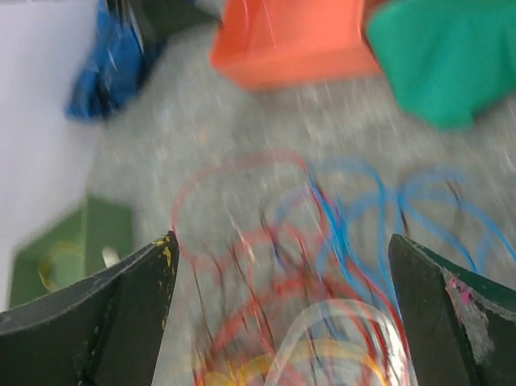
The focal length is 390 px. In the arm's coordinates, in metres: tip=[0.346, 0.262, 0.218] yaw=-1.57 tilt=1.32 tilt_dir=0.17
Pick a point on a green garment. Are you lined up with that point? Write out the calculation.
Green garment: pixel (486, 18)
Where the gripper would land, going straight down: (422, 302)
Offset right in the picture ≈ 0.089 m
Offset up in the picture ≈ 0.187 m
Picture right, in the arm's axes = (cos(yaw), sin(yaw)) = (cos(-1.57), sin(-1.57)) = (0.001, -1.000)
Picture up, in the arm's axes = (-sin(yaw), cos(yaw)) = (1.000, 0.001)
Move = offset right · picture right + offset up · picture up = 0.089 · (0.001, -1.000) + 0.187 · (1.000, 0.001) = (0.187, -0.089) m
Target = tip + move = (0.346, 0.262) + (0.187, -0.089) = (0.533, 0.173) m
Length of the move = √(0.187² + (-0.089)²) = 0.207 m
Lined up (within 0.02 m)? 0.207 ≥ 0.02, so no
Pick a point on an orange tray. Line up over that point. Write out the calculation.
Orange tray: pixel (301, 4)
Where the gripper would land, going straight down: (422, 302)
Offset right in the picture ≈ -0.097 m
Offset up in the picture ≈ 0.368 m
Picture right, in the arm's axes = (cos(yaw), sin(yaw)) = (cos(-1.57), sin(-1.57)) = (0.001, -1.000)
Picture up, in the arm's axes = (-sin(yaw), cos(yaw)) = (1.000, 0.001)
Move = offset right · picture right + offset up · picture up = -0.097 · (0.001, -1.000) + 0.368 · (1.000, 0.001) = (0.368, 0.097) m
Target = tip + move = (0.346, 0.262) + (0.368, 0.097) = (0.714, 0.359) m
Length of the move = √(0.368² + 0.097²) = 0.381 m
Lined up to begin with (within 0.02 m)? 0.381 ≥ 0.02, so no
